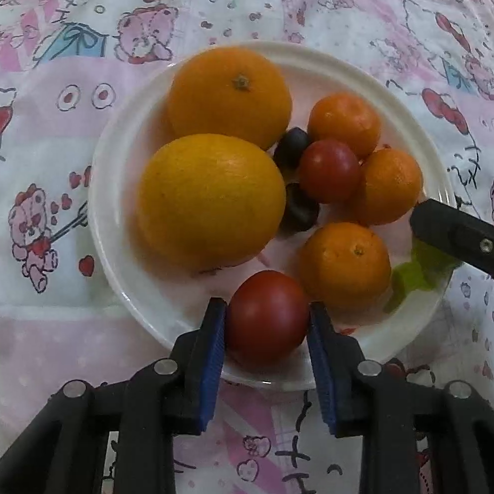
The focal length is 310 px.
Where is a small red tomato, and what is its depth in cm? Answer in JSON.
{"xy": [267, 311], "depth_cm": 10.6}
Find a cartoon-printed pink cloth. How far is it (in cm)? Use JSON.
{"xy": [53, 13], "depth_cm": 15.0}
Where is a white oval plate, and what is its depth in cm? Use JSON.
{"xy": [164, 298], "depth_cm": 12.3}
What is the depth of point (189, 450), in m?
0.120
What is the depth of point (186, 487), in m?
0.111
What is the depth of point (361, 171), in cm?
14.7
